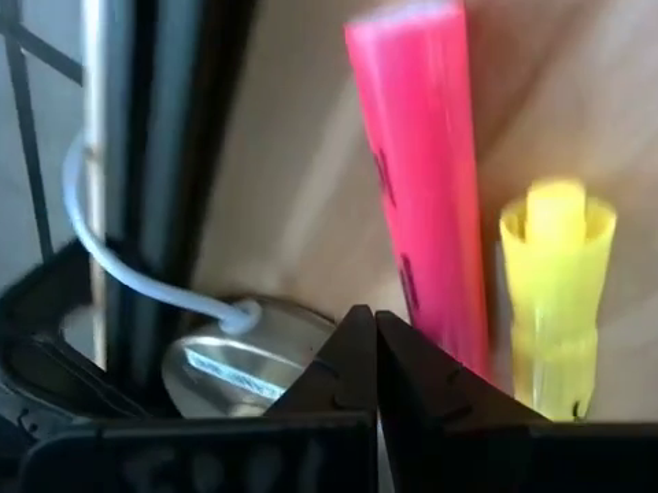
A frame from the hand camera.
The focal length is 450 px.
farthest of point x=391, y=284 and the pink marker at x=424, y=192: point x=391, y=284
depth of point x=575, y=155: 7.6 cm
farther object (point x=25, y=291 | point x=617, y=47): point x=25, y=291
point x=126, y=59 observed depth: 8.5 cm
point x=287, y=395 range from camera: 6.5 cm
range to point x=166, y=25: 7.9 cm
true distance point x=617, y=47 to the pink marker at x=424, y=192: 3.5 cm
